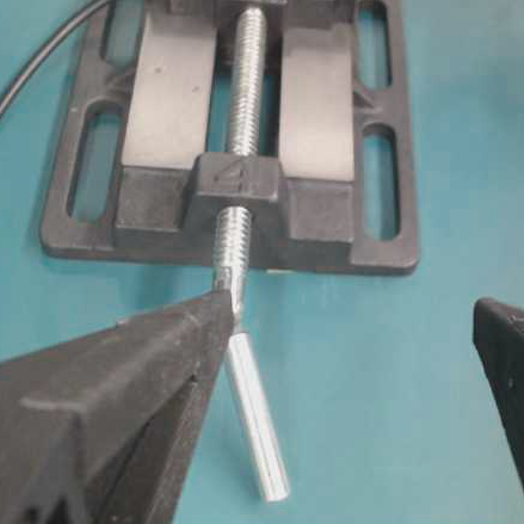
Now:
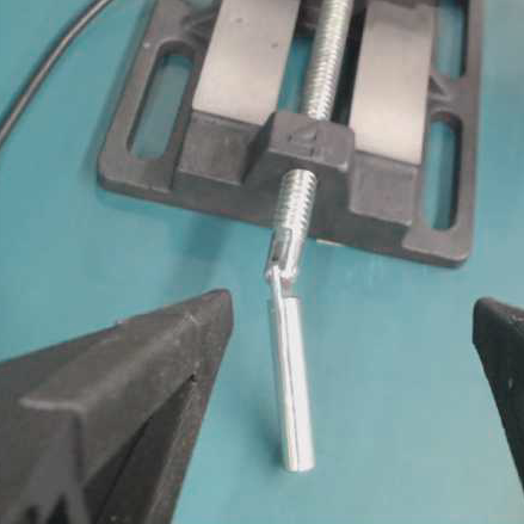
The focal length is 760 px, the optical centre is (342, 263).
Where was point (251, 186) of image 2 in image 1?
[190, 230]
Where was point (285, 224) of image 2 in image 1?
[224, 263]
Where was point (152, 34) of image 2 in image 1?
[77, 97]
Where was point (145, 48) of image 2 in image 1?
[72, 113]
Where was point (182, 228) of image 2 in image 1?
[130, 281]
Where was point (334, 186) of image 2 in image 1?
[269, 217]
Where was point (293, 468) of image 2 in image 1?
[270, 498]
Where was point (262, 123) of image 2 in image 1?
[190, 168]
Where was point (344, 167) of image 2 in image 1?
[274, 197]
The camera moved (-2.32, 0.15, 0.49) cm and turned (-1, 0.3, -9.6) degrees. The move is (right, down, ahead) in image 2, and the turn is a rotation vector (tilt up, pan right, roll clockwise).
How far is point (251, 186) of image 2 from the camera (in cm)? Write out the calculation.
In image 1: (190, 230)
Lens distortion: small
With the camera's turn undone = (190, 230) rotated by (1, -0.3, 9.6) degrees = (194, 191)
Disparity in x = 194 - 251 = -57 px
Pixels from centre = 194 - 342 = -148 px
Depth = (focal length * move right - pixels from centre * move ahead) / disparity = (760 * (-2.32) - (-148) * 0.49) / (-57) = (-1763.2 - (-72.52)) / (-57) = -1690.68 / (-57) = 29.7 cm
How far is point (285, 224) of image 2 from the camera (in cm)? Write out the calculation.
In image 1: (224, 263)
Lens distortion: small
With the camera's turn undone = (224, 263) rotated by (1, -0.3, 9.6) degrees = (223, 230)
Disparity in x = 223 - 285 = -62 px
Pixels from centre = 223 - 342 = -119 px
Depth = (focal length * move right - pixels from centre * move ahead) / disparity = (760 * (-2.32) - (-119) * 0.49) / (-62) = (-1763.2 - (-58.31)) / (-62) = -1704.89 / (-62) = 27.5 cm
